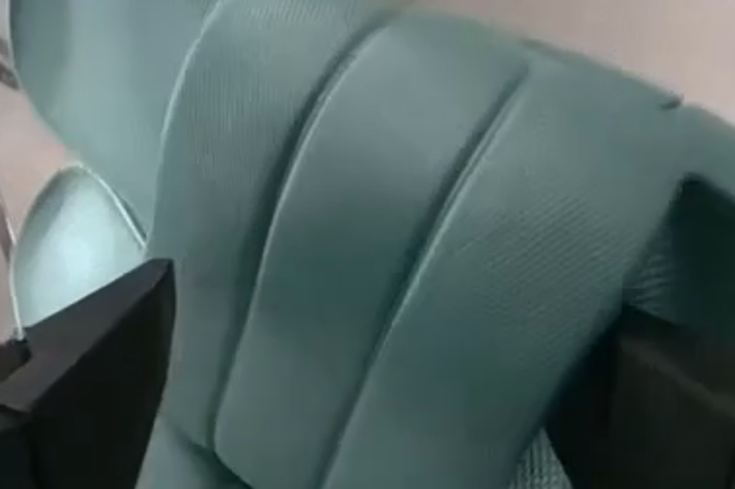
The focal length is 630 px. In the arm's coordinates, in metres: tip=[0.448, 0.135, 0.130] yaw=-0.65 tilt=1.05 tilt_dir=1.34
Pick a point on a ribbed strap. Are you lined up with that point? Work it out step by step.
Ribbed strap: pixel (437, 211)
Where the gripper would land if it went straight down: (342, 285)
Error right in the image ~ 0.024 m
Error up in the image ~ 0.002 m
Image right, in the arm's axes = (cos(yaw), sin(yaw)) = (cos(-0.65), sin(-0.65)) = (0.796, -0.605)
Image up, in the arm's axes = (-sin(yaw), cos(yaw)) = (0.605, 0.796)
Move = error right * image right + error up * image up = 0.024 * (0.796, -0.605) + 0.002 * (0.605, 0.796) = (0.020, -0.013) m
Goal = tip + move = (0.448, 0.135) + (0.020, -0.013) = (0.468, 0.122) m
Distance to move = sqrt(0.020**2 + (-0.013)**2) = 0.024 m
Lined up (within 0.02 m)? 0.024 >= 0.02, so no
